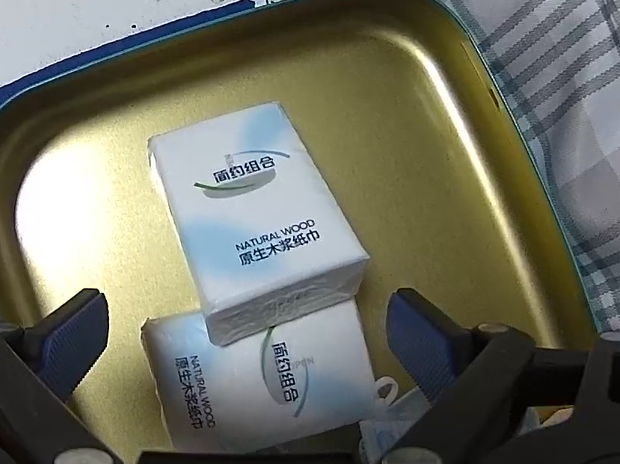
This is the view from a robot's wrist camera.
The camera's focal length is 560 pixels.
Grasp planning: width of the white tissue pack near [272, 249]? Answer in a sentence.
A grasp on the white tissue pack near [272, 249] requires a jaw opening of about 4.8 cm.

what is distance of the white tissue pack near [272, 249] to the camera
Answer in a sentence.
In camera coordinates, the white tissue pack near [272, 249] has a depth of 15.9 cm.

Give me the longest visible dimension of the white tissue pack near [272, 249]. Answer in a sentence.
The length of the white tissue pack near [272, 249] is about 7.3 cm.

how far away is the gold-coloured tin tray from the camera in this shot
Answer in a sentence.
The gold-coloured tin tray is at a depth of 22.5 cm.

